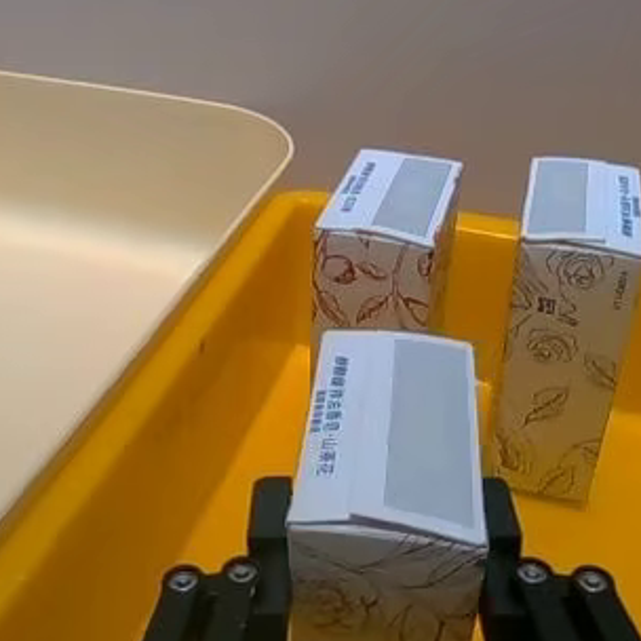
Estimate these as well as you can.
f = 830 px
The carton located at (583, 237) — how wide is it in reality? Answer in m.
Answer:
roughly 0.034 meters
how long is the thing, the carton located at (583, 237)
Answer in m.
Answer:
roughly 0.111 meters
